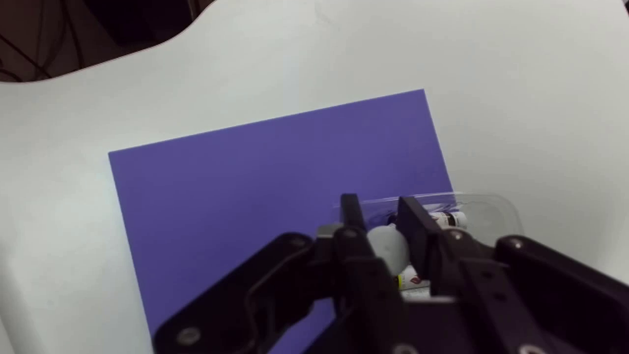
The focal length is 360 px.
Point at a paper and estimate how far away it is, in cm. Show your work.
Pixel: (246, 187)
Edge pixels: (129, 243), (445, 169)
Size in pixels = √((445 - 129)² + (243 - 169)²) = 325 px
Actual size ≈ 32.9 cm
Distance = focal length × actual size / size in pixels = 360 × 32.9 / 325 = 36.4 cm
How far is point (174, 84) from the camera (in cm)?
34.6
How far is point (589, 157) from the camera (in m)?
0.442
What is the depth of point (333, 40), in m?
0.384
